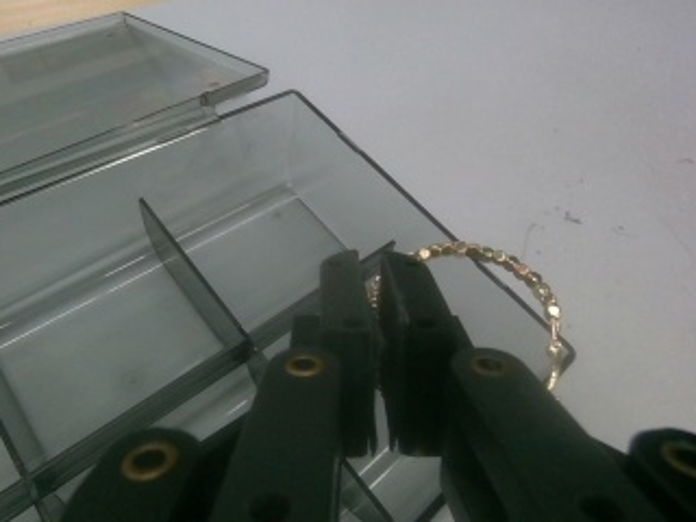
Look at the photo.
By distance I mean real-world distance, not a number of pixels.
What's the straight distance from the point at 425,59 over to the point at 560,131?
84 mm
What's the straight distance from the point at 272,22 over to the point at 551,201?
174 mm
What's the straight distance from the point at 40,353 over to the point at 170,396?
47 mm
how much further back is the point at 560,131 compared to the point at 40,353
122 mm
With the point at 453,394 as zero, what's the depth of the point at 272,22?
187 mm
